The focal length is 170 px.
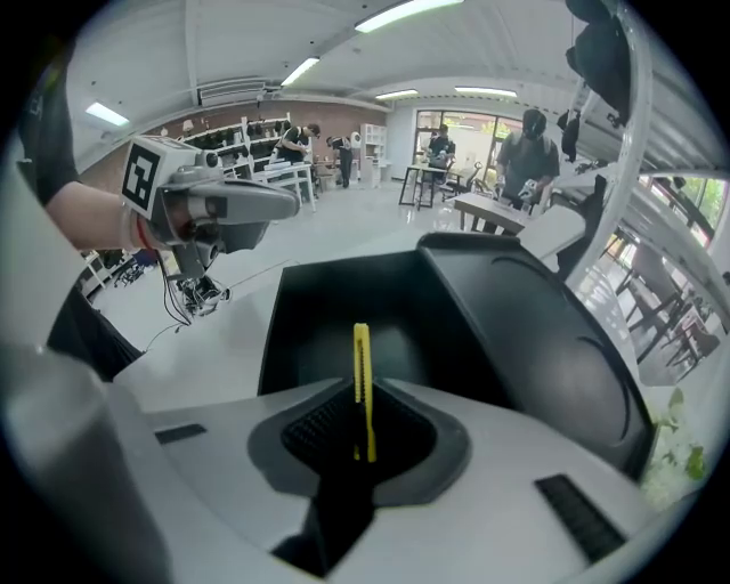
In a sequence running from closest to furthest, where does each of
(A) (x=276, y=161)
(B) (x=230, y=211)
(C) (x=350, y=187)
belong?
(B) (x=230, y=211) < (A) (x=276, y=161) < (C) (x=350, y=187)

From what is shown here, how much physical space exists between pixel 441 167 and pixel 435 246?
3991 mm

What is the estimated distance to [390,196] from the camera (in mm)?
3752

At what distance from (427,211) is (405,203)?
0.491 metres

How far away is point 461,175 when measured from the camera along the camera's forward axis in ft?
10.822

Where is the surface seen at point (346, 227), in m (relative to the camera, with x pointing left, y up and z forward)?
(0.326, 0.972, 2.423)

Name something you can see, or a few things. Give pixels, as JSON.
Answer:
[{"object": "utility knife", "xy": [361, 383]}, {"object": "box", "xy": [375, 315]}]

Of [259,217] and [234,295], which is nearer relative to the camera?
[259,217]

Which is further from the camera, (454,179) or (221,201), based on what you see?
(454,179)

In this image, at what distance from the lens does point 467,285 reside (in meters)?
0.120

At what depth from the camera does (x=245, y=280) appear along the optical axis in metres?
1.496

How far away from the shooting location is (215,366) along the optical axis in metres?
0.146

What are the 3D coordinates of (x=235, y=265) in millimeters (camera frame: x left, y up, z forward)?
(1531, 324, 1676)

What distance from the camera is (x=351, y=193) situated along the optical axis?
13.055 feet

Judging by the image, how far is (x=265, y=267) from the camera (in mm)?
1663

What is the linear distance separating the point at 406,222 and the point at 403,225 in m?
0.129

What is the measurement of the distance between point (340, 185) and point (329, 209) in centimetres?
219.5

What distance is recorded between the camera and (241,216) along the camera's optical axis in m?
0.132
